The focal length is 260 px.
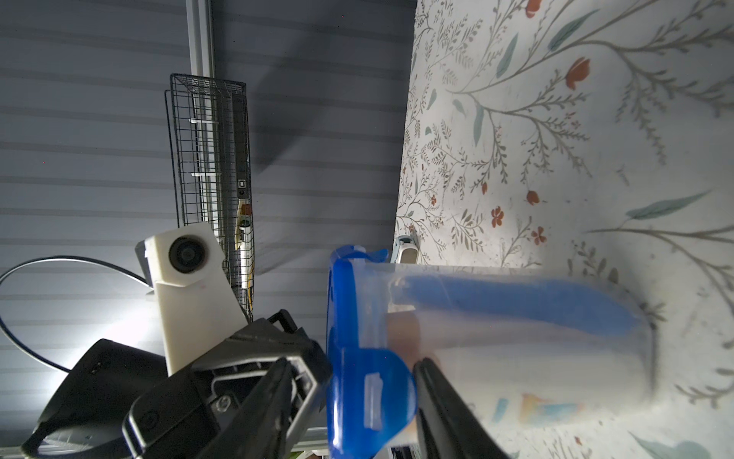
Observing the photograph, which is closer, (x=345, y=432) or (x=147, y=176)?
(x=345, y=432)

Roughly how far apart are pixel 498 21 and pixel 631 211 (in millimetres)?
191

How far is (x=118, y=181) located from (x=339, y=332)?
62.3 cm

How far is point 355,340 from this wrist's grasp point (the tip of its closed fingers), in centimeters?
1.5

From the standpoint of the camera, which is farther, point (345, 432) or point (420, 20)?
point (420, 20)

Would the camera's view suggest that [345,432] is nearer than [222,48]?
Yes

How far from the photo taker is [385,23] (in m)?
0.494

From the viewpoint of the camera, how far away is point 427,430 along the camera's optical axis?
0.275 ft

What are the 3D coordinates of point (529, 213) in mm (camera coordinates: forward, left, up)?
(189, -129, 8)

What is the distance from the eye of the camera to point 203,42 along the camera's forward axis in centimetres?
44.1

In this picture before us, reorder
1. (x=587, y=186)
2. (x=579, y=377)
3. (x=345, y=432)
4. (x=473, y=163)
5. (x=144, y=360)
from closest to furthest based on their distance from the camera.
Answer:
(x=345, y=432)
(x=579, y=377)
(x=587, y=186)
(x=144, y=360)
(x=473, y=163)

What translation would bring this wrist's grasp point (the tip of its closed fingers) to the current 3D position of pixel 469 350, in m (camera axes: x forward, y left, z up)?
(0.002, -0.042, 0.006)

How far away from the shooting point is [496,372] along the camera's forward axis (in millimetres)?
99

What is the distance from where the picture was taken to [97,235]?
516 millimetres

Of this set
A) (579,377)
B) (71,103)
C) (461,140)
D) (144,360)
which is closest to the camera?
(579,377)

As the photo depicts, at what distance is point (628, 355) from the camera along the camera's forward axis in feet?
0.365

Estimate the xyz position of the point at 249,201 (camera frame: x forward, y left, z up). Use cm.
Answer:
(39.5, 16.3, 3.4)

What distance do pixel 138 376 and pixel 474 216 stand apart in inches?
11.92

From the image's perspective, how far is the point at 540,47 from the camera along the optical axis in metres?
0.183

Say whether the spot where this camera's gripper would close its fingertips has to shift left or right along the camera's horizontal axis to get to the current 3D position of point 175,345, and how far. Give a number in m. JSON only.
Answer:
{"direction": "left", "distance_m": 0.103}

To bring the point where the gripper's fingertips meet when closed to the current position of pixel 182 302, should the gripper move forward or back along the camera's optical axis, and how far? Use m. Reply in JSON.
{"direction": "forward", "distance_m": 0.056}

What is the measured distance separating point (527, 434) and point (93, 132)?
74.3cm

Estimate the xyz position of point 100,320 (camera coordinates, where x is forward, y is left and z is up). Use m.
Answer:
(0.550, 0.547, -0.191)

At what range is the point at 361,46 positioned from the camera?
49.8 cm

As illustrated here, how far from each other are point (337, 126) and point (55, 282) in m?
0.648

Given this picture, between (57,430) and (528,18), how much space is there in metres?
0.399

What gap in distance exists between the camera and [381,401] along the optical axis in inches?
3.32
